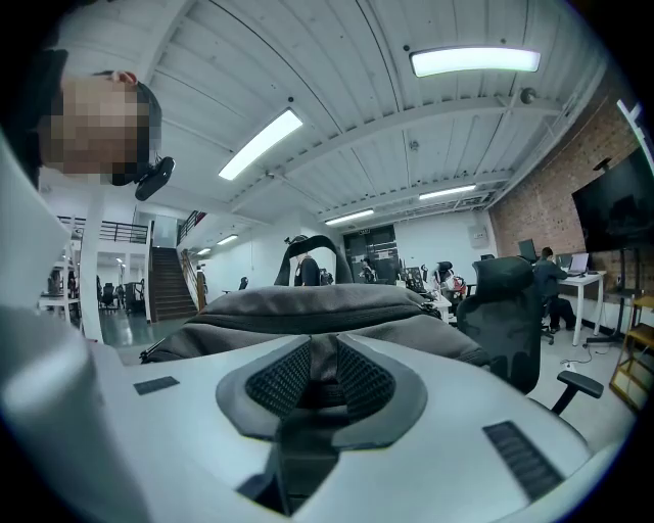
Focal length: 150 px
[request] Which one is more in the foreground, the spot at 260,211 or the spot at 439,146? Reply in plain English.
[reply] Looks like the spot at 439,146.
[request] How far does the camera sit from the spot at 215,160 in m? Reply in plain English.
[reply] Around 1.70 m.
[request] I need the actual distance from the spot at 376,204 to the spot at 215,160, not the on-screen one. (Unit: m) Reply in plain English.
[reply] My estimate is 3.31 m.
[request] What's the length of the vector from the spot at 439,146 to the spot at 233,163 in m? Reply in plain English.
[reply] Straight line: 2.91 m.
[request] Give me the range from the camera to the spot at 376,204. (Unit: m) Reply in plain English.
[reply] I'd say 3.47 m.
